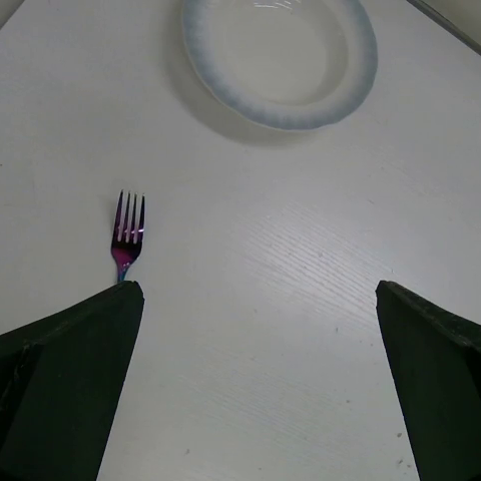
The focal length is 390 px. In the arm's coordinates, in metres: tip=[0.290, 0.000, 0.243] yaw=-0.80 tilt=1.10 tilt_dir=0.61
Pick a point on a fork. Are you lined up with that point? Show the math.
Fork: at (126, 239)
Where the gripper would land, going straight down: (195, 308)
Gap right in the picture ≈ -0.065 m
Gap up in the picture ≈ 0.061 m
Picture right, in the arm's axes = (cos(yaw), sin(yaw)) = (cos(-0.80), sin(-0.80)) = (0.697, -0.717)
Picture up, in the arm's axes = (-sin(yaw), cos(yaw)) = (0.717, 0.697)
Move = gap right × picture right + gap up × picture up = -0.065 × (0.697, -0.717) + 0.061 × (0.717, 0.697) = (-0.002, 0.089) m
Target = tip + move = (0.290, 0.000) + (-0.002, 0.089) = (0.288, 0.089) m
Distance to move = √((-0.002)² + 0.089²) = 0.089 m
Lined up (within 0.02 m)? 0.089 ≥ 0.02, so no
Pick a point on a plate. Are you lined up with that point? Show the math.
Plate: at (292, 64)
Where the gripper would land, going straight down: (195, 308)
Gap right in the picture ≈ 0.098 m
Gap up in the picture ≈ 0.269 m
Picture right, in the arm's axes = (cos(yaw), sin(yaw)) = (cos(-0.80), sin(-0.80)) = (0.697, -0.717)
Picture up, in the arm's axes = (-sin(yaw), cos(yaw)) = (0.717, 0.697)
Move = gap right × picture right + gap up × picture up = 0.098 × (0.697, -0.717) + 0.269 × (0.717, 0.697) = (0.261, 0.117) m
Target = tip + move = (0.290, 0.000) + (0.261, 0.117) = (0.551, 0.117) m
Distance to move = √(0.261² + 0.117²) = 0.286 m
Lined up (within 0.02 m)? 0.286 ≥ 0.02, so no
